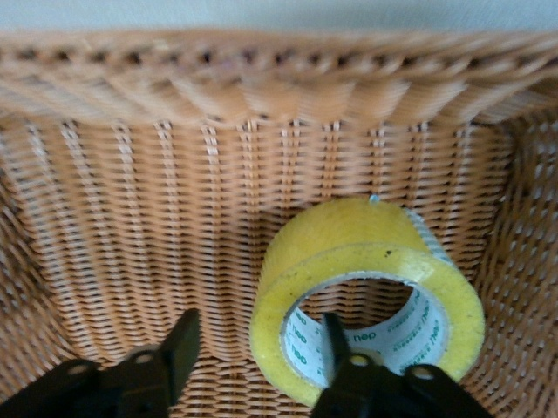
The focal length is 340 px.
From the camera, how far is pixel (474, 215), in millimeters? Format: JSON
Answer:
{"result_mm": 190}
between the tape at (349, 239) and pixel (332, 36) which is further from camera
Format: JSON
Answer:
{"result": "tape at (349, 239)"}
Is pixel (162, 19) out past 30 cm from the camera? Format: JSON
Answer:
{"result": false}
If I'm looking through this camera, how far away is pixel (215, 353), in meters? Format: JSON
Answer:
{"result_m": 0.240}
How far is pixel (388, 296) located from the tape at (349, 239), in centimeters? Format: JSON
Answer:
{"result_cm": 8.8}
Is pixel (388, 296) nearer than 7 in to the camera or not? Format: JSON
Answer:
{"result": false}
